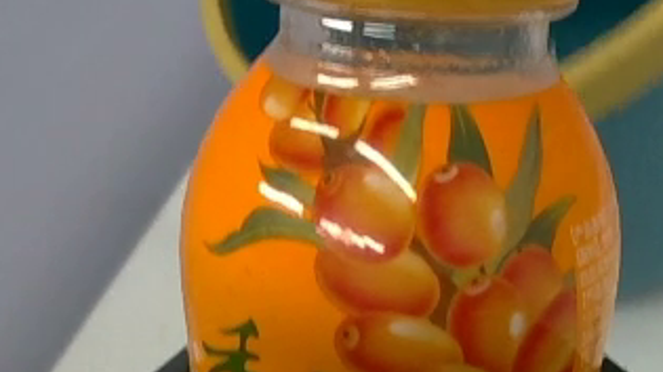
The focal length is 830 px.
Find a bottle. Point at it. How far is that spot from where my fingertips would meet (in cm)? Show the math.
Where the fingertips would meet: at (392, 335), depth ≈ 14.9 cm
Bottle: at (405, 244), depth ≈ 9.0 cm
Ahead = object depth - fingertip depth = 9.0 - 14.9 = -5.9 cm
Right of the fingertips ≈ 0.2 cm
Down from the fingertips ≈ -1.7 cm
Straight-line distance = sqrt(ahead^2 + right^2 + down^2) = sqrt((-5.9)^2 + 0.2^2 + (-1.7)^2) = 6.1 cm
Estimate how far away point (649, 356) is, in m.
0.49
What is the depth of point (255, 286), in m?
0.09
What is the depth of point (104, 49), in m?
0.67
